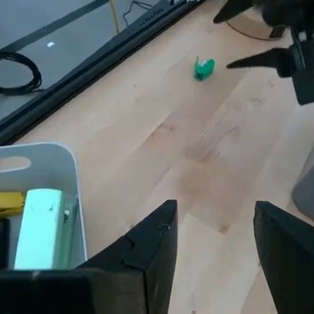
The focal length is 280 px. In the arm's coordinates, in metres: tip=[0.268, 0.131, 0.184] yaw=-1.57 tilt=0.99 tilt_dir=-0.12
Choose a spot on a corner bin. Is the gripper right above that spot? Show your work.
Corner bin: pixel (11, 155)
Where the gripper would land: (162, 299)
Error right in the image: about -0.138 m
Error up in the image: about 0.091 m
Image right, in the arm's axes = (cos(yaw), sin(yaw)) = (cos(-1.57), sin(-1.57)) = (0.001, -1.000)
Image up, in the arm's axes = (-sin(yaw), cos(yaw)) = (1.000, 0.001)
Move = error right * image right + error up * image up = -0.138 * (0.001, -1.000) + 0.091 * (1.000, 0.001) = (0.091, 0.138) m
Goal = tip + move = (0.268, 0.131) + (0.091, 0.138) = (0.359, 0.269) m
Length of the move = sqrt(0.091^2 + 0.138^2) = 0.165 m
Lined up (within 0.02 m)? 0.165 >= 0.02, so no
